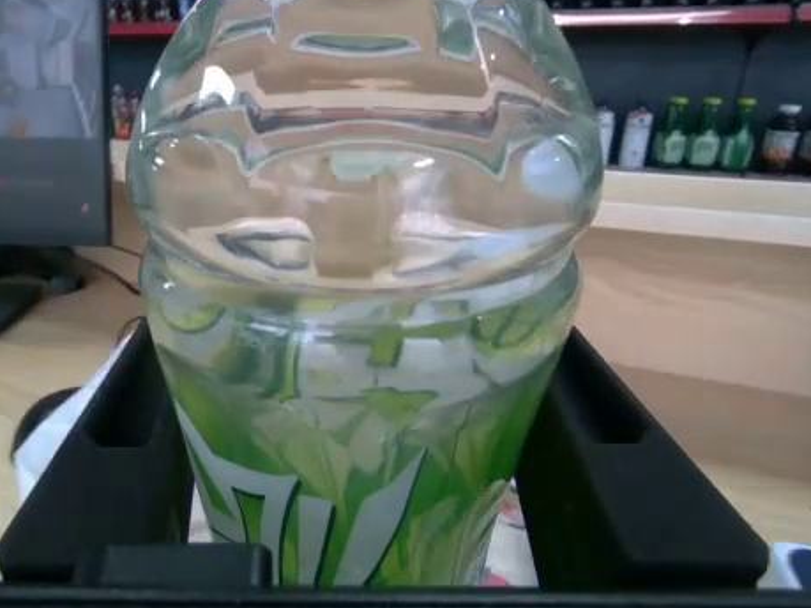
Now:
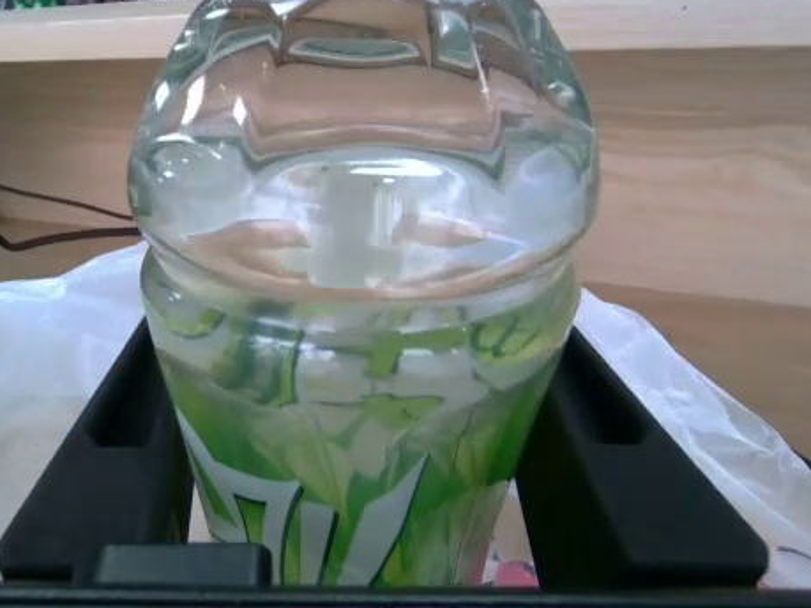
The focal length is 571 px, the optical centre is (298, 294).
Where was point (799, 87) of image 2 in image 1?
[598, 237]
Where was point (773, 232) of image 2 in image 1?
[596, 316]
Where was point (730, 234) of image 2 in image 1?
[574, 316]
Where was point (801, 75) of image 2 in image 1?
[598, 230]
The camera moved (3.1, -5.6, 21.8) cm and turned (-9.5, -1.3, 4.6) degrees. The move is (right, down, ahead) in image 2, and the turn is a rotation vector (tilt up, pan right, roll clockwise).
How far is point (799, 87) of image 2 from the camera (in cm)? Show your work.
In image 1: (598, 237)
Lens distortion: too large to triangulate
Estimated depth ~ 27.5 cm
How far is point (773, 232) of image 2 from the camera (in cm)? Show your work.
In image 1: (596, 316)
Lens distortion: too large to triangulate
Estimated depth ~ 31.2 cm
